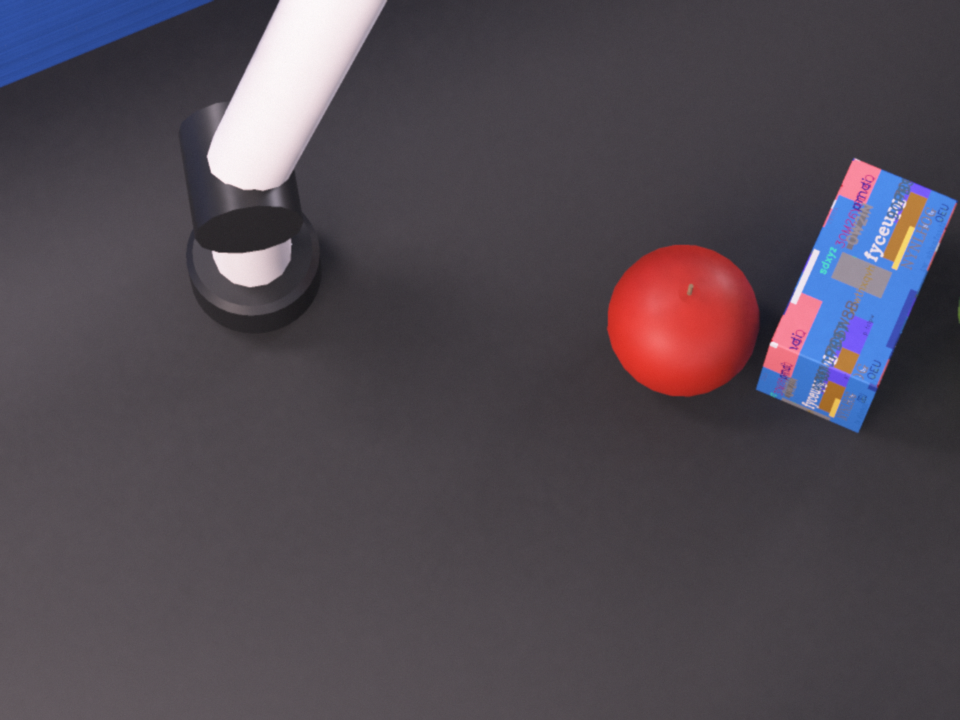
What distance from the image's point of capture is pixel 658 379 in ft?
4.79

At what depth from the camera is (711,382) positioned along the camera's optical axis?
1.46 m

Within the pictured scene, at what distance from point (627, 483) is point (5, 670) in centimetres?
35.6

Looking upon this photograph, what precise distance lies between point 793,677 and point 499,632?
6.36 inches

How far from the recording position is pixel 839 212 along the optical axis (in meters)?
1.47

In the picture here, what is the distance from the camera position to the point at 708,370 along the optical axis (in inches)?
57.12

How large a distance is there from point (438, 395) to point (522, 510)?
83 mm

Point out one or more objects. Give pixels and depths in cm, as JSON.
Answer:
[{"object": "box", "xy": [855, 295], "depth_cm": 145.1}]

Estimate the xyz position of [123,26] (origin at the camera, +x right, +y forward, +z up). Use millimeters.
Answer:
(-211, 1573, 197)

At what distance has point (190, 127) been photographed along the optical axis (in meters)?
1.40

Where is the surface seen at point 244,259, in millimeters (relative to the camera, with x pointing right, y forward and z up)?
(-129, 1452, 55)

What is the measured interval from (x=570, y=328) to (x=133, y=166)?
27.3 cm

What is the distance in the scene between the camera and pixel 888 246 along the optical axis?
1.46 meters

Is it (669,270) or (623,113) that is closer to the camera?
(669,270)

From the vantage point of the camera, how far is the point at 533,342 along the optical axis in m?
1.52

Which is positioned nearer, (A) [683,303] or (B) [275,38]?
(B) [275,38]

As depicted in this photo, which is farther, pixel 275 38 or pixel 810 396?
pixel 810 396

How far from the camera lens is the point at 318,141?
5.119 feet
